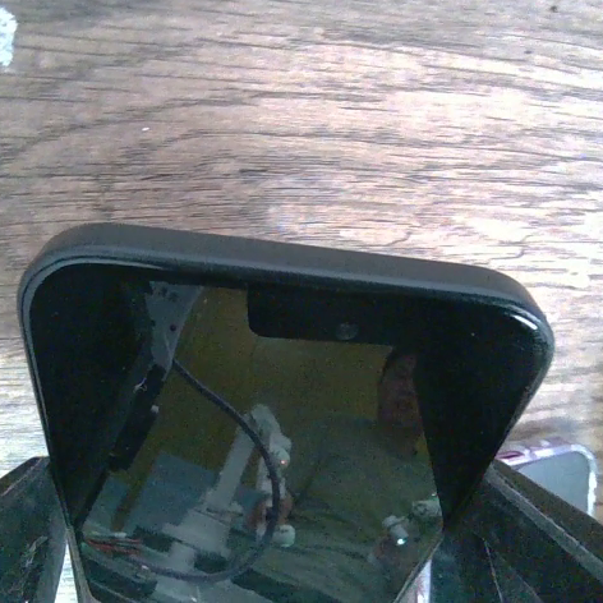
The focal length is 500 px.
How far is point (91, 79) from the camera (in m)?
0.123
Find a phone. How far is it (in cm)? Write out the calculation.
Position in the image: (276, 418)
Opposite edges: (41, 412), (516, 416)
Size in pixels = √((516 − 41)² + (416 − 412)²) = 475 px
Physical size ≈ 7.4 cm
Distance = focal length × physical size ÷ size in pixels = 500 × 7.4 ÷ 475 = 7.8 cm
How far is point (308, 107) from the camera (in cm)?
13.9
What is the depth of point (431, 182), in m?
0.154
